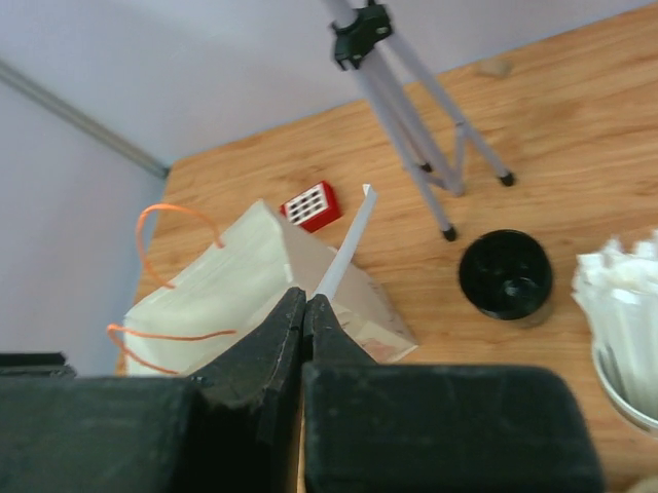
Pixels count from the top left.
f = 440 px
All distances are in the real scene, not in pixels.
Next, the distance between the spot at (x=529, y=125) and the spot at (x=119, y=231).
Answer: About 87.6 centimetres.
Checking: how far is the spot at (x=529, y=125) from my camera right now?
Answer: About 61.6 centimetres.
How far away does the spot at (x=13, y=189) sit from the point where this was shot?
Answer: About 84.0 centimetres.
